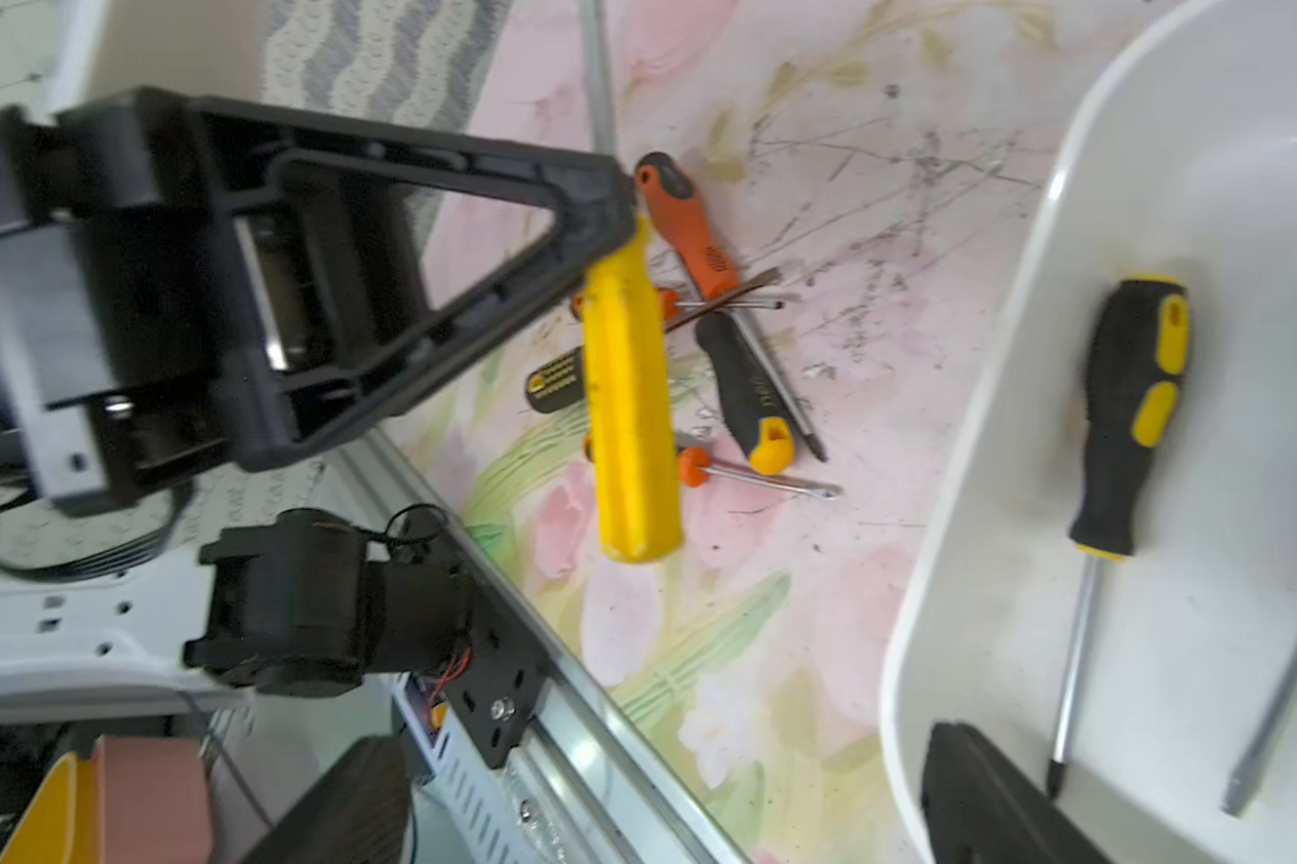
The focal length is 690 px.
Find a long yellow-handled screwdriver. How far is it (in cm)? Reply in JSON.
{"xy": [1135, 363], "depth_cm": 21.3}
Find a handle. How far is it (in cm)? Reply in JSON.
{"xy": [759, 423], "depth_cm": 30.8}
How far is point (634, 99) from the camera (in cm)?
47.2
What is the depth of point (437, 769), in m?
0.449
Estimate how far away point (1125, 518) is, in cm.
21.5
